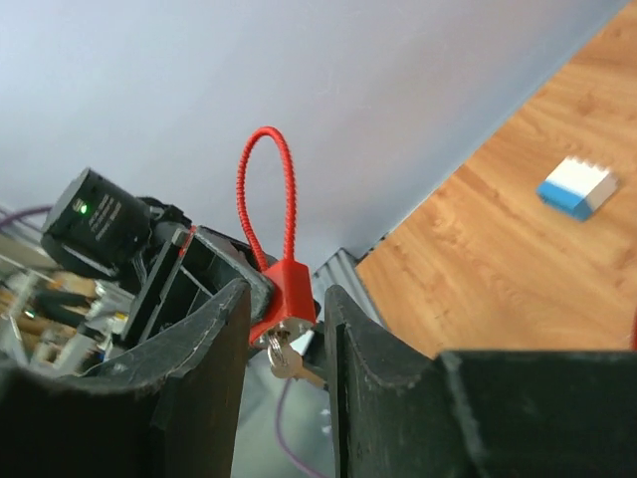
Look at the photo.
depth of pixel (536, 28)
A. 2107 mm B. 1228 mm C. 716 mm
Answer: C
What's the z-distance of pixel (142, 216) from the camera?
A. 315 mm B. 535 mm
Answer: A
How much deeper does pixel (351, 216) sit in the image than pixel (438, 272)?
A. 106 mm B. 176 mm
Answer: B
Say the depth of pixel (17, 350).
A. 580 mm B. 909 mm
Answer: A
How far back from the lens is pixel (356, 53)?
A. 338 mm B. 674 mm
Answer: B
What depth would a depth sensor at the camera report for pixel (543, 229)?
A. 569 mm B. 271 mm
Answer: A
